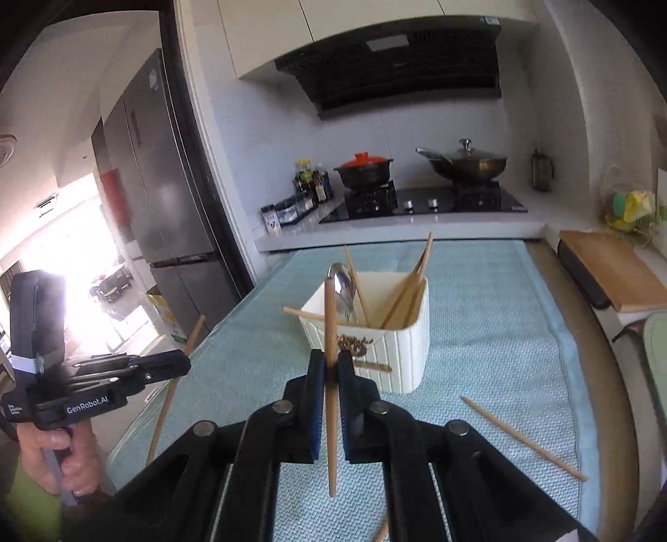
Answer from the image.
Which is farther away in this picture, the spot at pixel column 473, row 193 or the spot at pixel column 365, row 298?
the spot at pixel column 473, row 193
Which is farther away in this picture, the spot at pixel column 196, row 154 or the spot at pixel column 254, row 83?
the spot at pixel column 254, row 83
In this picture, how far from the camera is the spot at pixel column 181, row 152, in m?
approximately 0.803 m
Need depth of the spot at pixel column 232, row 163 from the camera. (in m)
approximately 0.853 m
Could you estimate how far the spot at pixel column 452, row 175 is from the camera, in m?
approximately 0.778 m
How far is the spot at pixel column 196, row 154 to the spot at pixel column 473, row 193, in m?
approximately 1.037 m
